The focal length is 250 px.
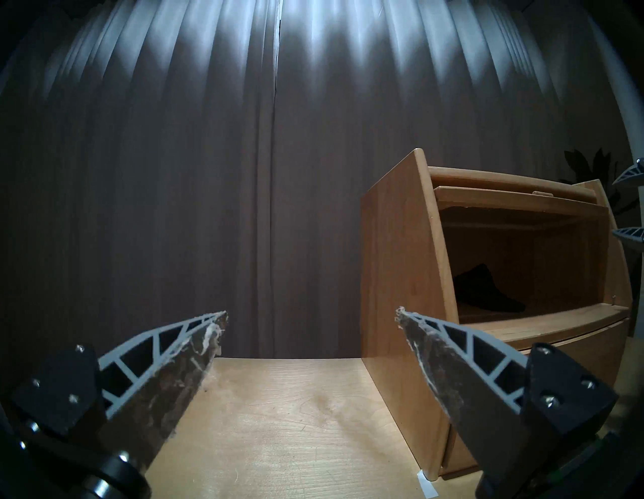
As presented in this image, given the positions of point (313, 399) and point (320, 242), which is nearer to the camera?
point (313, 399)

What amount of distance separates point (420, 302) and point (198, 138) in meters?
1.206

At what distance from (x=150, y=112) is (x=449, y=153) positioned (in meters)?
1.534

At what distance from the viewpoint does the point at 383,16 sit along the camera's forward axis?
47.29 inches

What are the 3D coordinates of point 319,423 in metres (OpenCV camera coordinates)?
(0.001, 0.262, 0.341)

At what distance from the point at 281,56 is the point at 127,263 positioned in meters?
1.269

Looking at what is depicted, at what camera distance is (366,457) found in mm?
272

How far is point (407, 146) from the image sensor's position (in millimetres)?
1186

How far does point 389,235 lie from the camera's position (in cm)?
39.4

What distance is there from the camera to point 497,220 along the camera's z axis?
434 millimetres

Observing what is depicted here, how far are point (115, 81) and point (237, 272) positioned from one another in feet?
4.240

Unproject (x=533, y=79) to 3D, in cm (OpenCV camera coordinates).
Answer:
(148.7, -116.8, 128.6)

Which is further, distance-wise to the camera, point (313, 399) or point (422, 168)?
point (313, 399)

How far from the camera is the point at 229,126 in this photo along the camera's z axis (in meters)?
1.101

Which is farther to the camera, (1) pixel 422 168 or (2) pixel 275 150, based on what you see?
(2) pixel 275 150

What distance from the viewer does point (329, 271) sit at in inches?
43.73

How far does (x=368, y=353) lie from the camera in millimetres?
505

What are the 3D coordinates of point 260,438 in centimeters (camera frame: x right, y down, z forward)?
(-8.0, 26.2, 30.5)

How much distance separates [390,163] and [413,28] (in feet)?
3.008

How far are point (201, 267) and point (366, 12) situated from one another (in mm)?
1681

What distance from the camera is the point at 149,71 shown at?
108.4 cm

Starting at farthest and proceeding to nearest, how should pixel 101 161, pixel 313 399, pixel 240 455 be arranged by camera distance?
pixel 101 161
pixel 313 399
pixel 240 455

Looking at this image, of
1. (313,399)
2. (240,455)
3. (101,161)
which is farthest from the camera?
(101,161)
